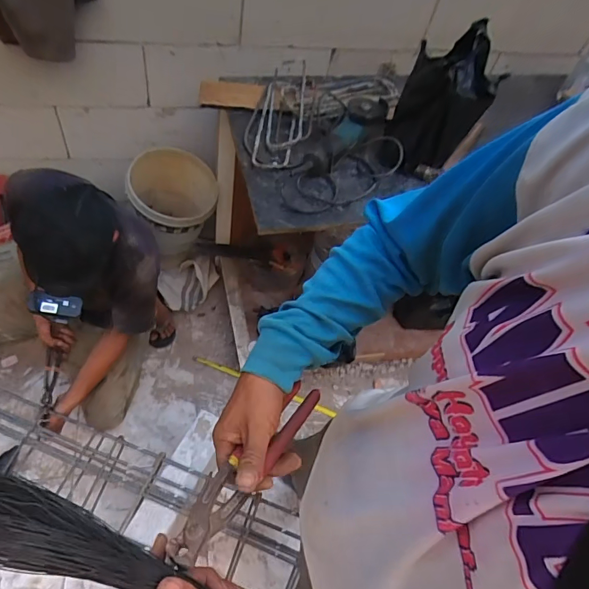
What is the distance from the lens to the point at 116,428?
50.69 inches

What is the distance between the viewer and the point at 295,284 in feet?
5.345

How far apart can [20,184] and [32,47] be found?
48.4cm

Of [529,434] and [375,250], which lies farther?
[375,250]

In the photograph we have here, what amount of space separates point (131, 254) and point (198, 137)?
2.567ft

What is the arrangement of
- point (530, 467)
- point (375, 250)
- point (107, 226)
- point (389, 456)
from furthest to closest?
point (107, 226) → point (375, 250) → point (389, 456) → point (530, 467)

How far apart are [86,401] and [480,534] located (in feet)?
4.032

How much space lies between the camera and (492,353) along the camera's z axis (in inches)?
11.12

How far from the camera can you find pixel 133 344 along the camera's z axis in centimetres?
124.9

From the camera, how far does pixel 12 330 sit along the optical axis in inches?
47.05

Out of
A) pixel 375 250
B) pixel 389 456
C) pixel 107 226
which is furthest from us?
pixel 107 226

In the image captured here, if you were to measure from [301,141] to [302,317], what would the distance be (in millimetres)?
770

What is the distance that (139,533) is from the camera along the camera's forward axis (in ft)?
3.251

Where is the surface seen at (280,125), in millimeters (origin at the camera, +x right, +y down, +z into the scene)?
(-48, -461, 1188)

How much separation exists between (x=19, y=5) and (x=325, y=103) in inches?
33.46

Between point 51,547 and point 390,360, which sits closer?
point 51,547

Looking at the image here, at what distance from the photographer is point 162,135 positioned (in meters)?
1.584

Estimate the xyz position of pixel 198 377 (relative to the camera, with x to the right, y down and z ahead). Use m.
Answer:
(-0.362, 0.310, 1.506)

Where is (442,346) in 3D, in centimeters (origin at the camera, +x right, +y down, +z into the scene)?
(11.1, 4.1, 33.6)

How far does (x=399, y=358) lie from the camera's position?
168.7cm

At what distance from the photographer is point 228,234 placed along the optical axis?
1.577 metres

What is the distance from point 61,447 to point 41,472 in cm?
19.6

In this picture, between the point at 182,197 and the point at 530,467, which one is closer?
the point at 530,467
